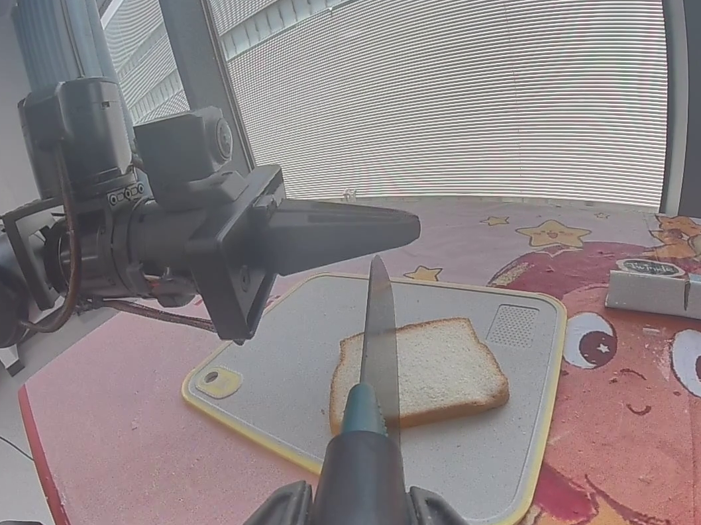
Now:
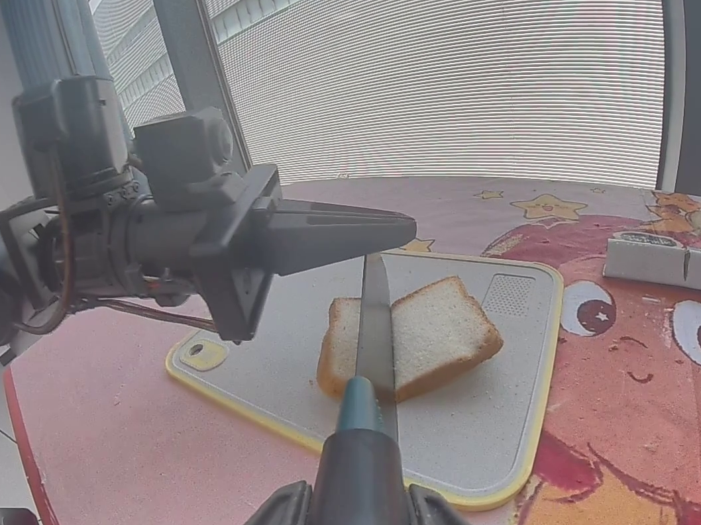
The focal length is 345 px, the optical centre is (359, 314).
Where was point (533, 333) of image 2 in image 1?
[536, 365]
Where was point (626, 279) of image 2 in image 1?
[628, 309]
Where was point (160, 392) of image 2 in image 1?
[176, 417]
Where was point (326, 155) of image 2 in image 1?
[333, 172]
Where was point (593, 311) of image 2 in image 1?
[594, 343]
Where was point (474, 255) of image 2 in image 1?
[479, 285]
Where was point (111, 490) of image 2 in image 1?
[131, 514]
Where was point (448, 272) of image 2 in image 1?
[457, 309]
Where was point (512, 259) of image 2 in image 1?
[517, 289]
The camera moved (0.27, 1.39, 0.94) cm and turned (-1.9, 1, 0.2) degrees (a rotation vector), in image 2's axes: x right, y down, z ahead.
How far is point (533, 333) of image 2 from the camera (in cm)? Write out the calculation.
Same point in image 1: (536, 365)
Lens distortion: too large to triangulate
Depth ≈ 19.5 cm
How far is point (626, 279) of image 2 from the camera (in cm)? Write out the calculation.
Same point in image 1: (628, 309)
Lens distortion: too large to triangulate
Depth ≈ 21.6 cm
